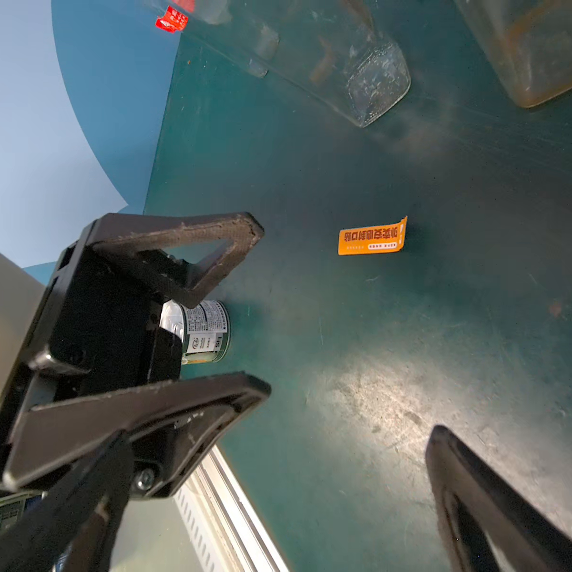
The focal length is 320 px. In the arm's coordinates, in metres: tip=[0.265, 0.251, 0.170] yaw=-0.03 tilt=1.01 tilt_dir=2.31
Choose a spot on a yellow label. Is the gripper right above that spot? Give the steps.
Yellow label: pixel (372, 239)
Where the gripper would land: (465, 393)
Offset right in the image ~ -0.056 m
Offset up in the image ~ 0.104 m
Image right, in the arm's axes = (cos(yaw), sin(yaw)) = (cos(-0.03), sin(-0.03)) = (1.000, -0.030)
Image up, in the arm's axes = (-sin(yaw), cos(yaw)) = (0.030, 1.000)
Move = offset right * image right + offset up * image up = -0.056 * (1.000, -0.030) + 0.104 * (0.030, 1.000) = (-0.053, 0.106) m
Goal = tip + move = (0.265, 0.251) + (-0.053, 0.106) = (0.212, 0.357) m
Distance to move = sqrt((-0.053)**2 + 0.106**2) = 0.119 m
Lined up (within 0.02 m)? 0.119 >= 0.02, so no
